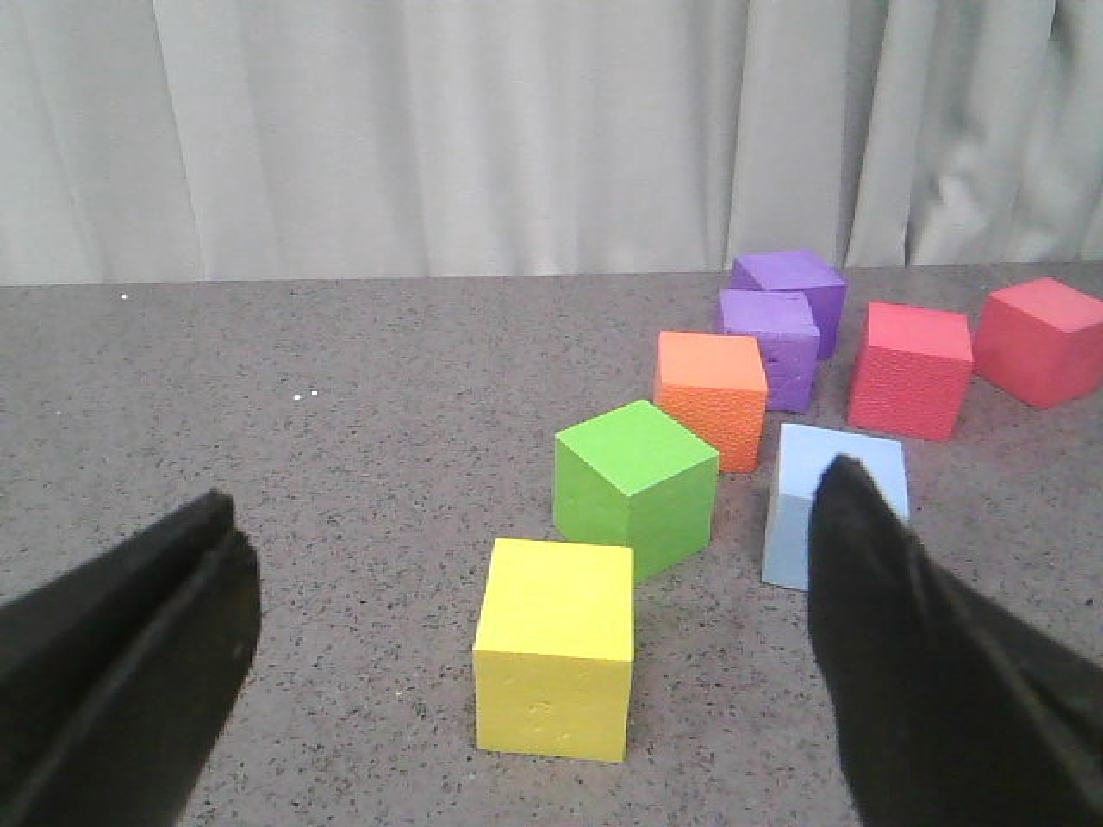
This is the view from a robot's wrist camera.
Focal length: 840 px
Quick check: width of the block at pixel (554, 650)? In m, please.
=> about 0.059 meters
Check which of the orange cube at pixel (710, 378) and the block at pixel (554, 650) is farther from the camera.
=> the orange cube
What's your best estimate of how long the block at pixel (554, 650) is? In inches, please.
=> about 3.3 inches
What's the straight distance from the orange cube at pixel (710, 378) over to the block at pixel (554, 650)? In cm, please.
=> about 21.5 centimeters
